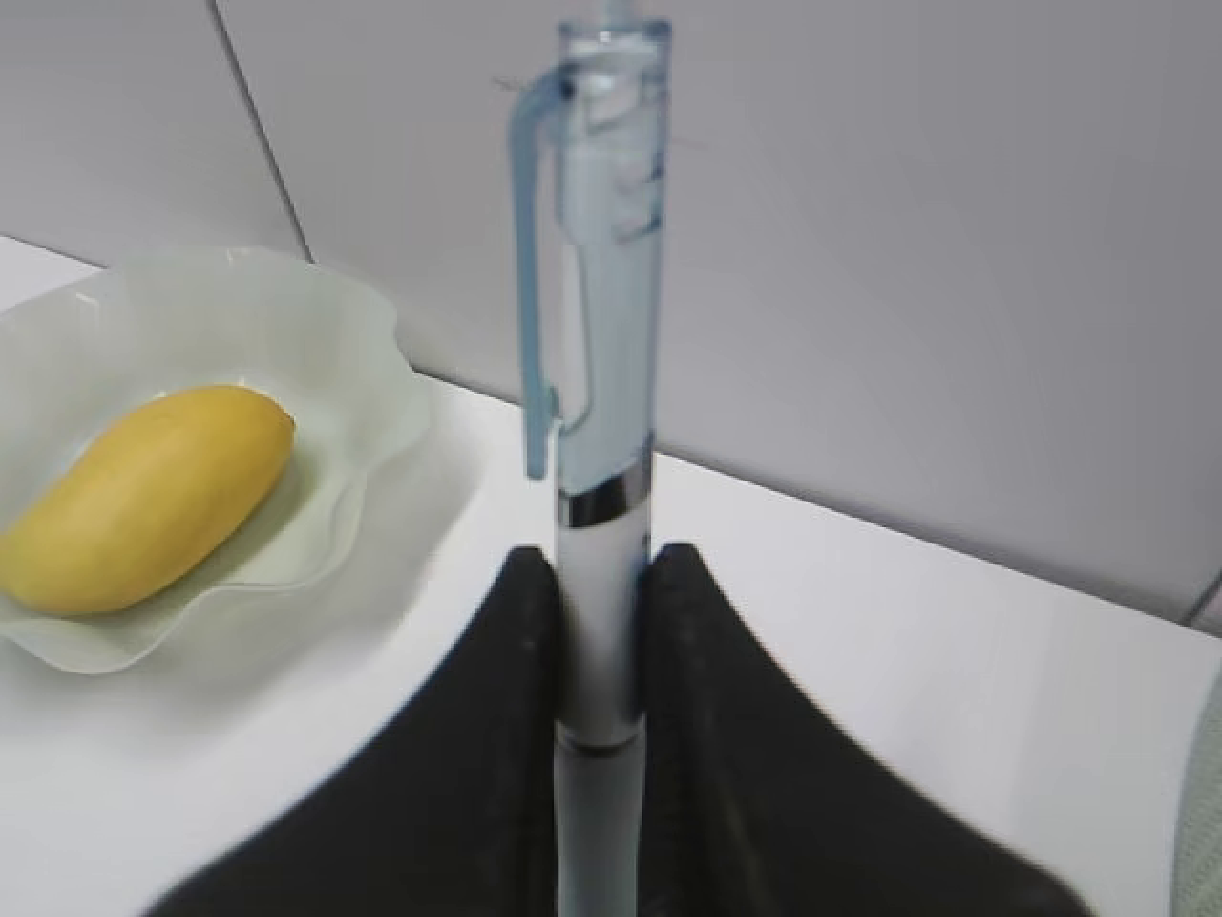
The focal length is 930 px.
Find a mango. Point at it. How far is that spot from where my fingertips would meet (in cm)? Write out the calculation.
Where the fingertips would meet: at (605, 619), depth ≈ 12.1 cm
Mango: at (184, 467), depth ≈ 35.9 cm
Forward = object depth − fingertip depth = 35.9 − 12.1 = 23.8 cm
Right of the fingertips ≈ -16.3 cm
Down from the fingertips ≈ -0.8 cm
Total distance = √(forward² + right² + down²) = √(23.8² + (-16.3)² + (-0.8)²) = 28.9 cm
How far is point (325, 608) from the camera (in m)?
0.367
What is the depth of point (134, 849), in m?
0.310
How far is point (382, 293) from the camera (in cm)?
43.7
